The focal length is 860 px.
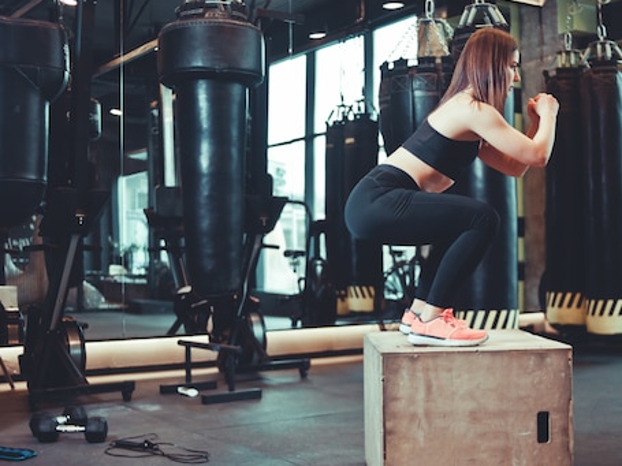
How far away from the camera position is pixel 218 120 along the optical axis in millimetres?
4188

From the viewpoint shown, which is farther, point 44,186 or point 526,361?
point 44,186

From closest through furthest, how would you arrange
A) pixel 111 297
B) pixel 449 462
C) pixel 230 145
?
pixel 449 462
pixel 230 145
pixel 111 297

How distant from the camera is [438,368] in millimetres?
2821

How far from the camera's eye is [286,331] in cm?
692

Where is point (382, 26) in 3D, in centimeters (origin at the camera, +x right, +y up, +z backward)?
(62, 181, -759)

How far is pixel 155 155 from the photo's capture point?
6216 millimetres

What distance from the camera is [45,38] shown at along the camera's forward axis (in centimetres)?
434

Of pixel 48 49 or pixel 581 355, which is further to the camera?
pixel 581 355

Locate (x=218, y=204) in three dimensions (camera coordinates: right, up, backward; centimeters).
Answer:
(-45, 14, -417)

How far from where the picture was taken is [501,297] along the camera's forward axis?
506 centimetres

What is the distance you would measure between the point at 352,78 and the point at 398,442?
16.9ft

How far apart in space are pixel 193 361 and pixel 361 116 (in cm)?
233

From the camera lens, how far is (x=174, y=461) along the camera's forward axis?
3.50 m

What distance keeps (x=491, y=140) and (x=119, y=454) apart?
204 cm

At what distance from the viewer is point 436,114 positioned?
300cm

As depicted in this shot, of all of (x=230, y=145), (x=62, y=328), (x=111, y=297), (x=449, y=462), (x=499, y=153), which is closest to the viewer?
(x=449, y=462)

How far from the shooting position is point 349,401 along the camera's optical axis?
500cm

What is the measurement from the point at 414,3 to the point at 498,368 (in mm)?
5342

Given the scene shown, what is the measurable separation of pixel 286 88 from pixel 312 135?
1.49 feet

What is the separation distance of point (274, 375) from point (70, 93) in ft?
7.86

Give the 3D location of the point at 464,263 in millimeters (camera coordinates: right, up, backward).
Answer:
(527, -104, -2981)
